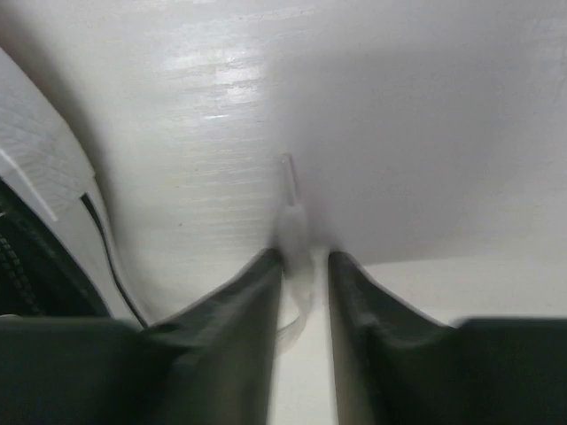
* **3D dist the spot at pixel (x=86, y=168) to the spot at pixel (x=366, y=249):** 100 mm
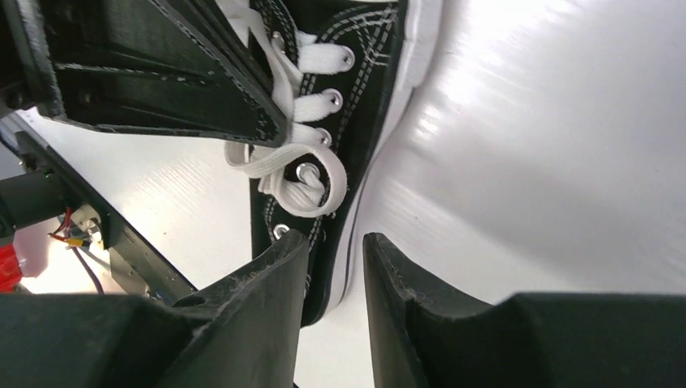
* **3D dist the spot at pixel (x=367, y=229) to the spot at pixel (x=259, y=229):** 63 mm
